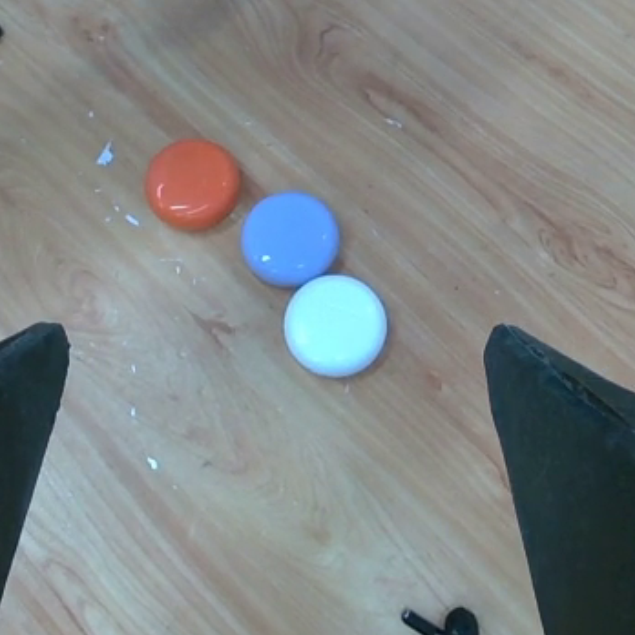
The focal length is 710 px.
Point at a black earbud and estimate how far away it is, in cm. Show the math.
Position in the image: (462, 630)
Opposite edges: (413, 628), (478, 628)
Size in pixels = 478 - 413 = 65 px
Actual size ≈ 2.8 cm
Depth = focal length * actual size / size in pixels = 710 * 2.8 / 65 = 30.6 cm
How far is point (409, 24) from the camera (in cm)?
41.7
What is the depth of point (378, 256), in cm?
36.9
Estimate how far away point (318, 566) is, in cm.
32.0
